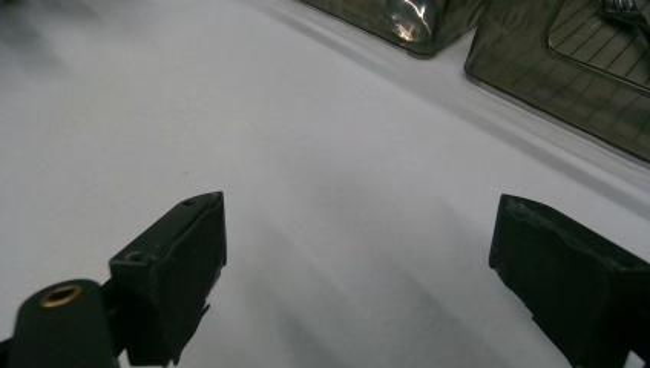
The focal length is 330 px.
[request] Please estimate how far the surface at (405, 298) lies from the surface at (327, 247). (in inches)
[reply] 1.4
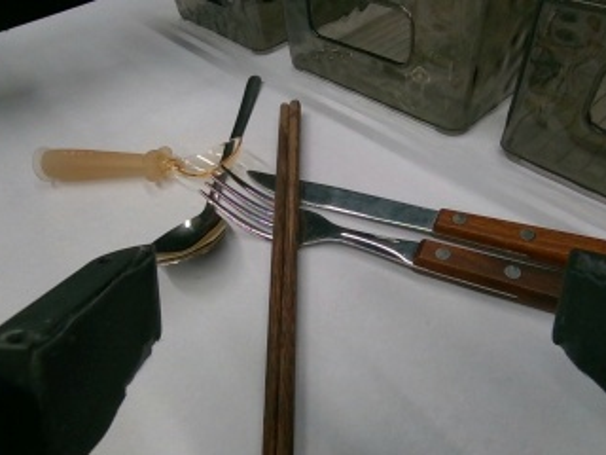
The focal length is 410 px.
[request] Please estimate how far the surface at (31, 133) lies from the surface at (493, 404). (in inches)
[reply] 13.1
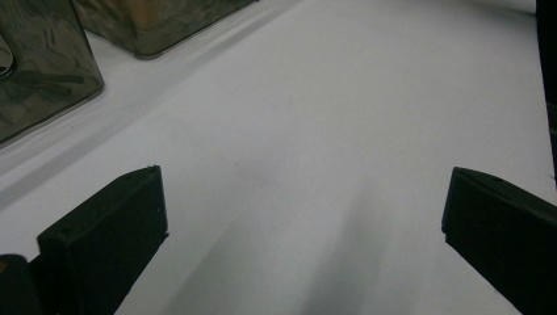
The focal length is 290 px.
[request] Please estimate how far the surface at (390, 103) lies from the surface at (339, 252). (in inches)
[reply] 4.7
